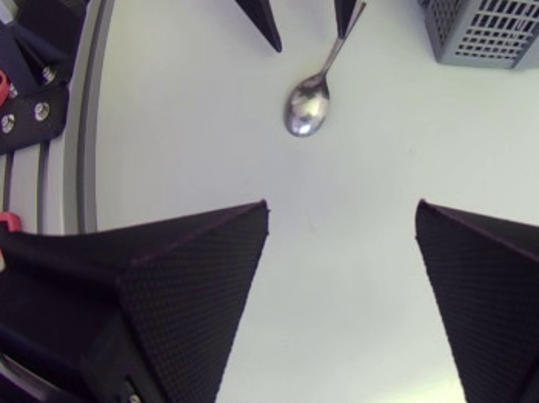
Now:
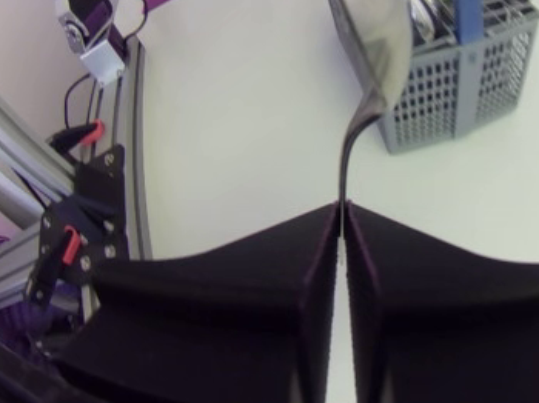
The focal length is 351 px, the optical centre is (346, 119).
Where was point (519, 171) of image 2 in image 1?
out of view
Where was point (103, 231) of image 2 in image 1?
[40, 81]
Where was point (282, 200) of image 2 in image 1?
[291, 84]
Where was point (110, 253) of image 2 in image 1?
[41, 112]
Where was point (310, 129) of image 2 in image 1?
hidden
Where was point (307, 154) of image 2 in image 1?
[333, 35]
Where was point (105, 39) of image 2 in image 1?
out of view
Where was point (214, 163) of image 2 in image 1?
[206, 21]
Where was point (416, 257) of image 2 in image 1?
on the gripper
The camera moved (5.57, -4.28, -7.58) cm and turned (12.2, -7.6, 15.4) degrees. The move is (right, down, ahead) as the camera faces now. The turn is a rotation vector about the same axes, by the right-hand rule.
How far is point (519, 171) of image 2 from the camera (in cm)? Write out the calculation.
In image 1: out of view, so can't triangulate
Depth ≈ 28.9 cm
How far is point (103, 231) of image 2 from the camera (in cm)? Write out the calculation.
In image 1: (40, 81)
Lens distortion: too large to triangulate
Depth ≈ 27.1 cm
